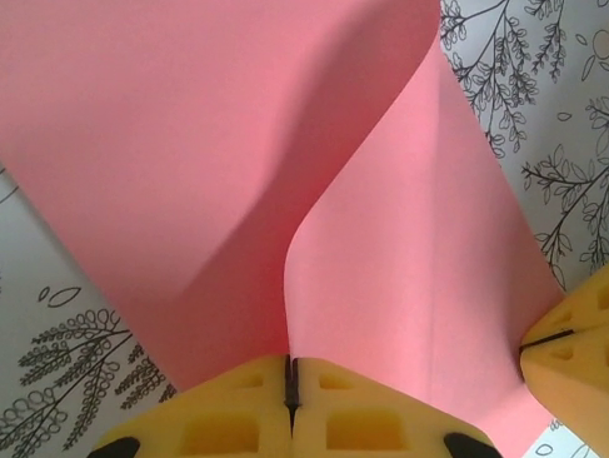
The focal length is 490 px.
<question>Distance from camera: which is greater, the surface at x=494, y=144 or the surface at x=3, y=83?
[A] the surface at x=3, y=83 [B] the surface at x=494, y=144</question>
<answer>B</answer>
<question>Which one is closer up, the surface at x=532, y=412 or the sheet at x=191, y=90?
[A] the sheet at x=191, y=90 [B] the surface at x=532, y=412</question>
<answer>A</answer>
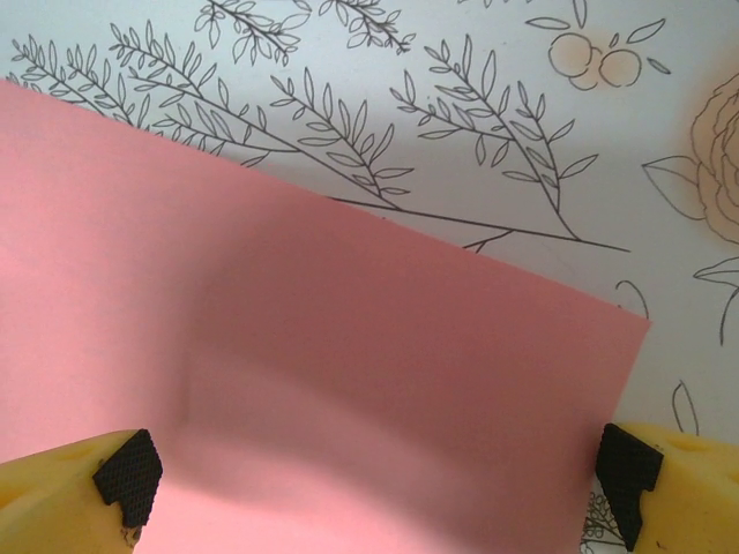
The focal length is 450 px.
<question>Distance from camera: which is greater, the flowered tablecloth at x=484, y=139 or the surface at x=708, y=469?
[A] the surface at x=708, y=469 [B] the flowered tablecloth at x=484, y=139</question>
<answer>B</answer>
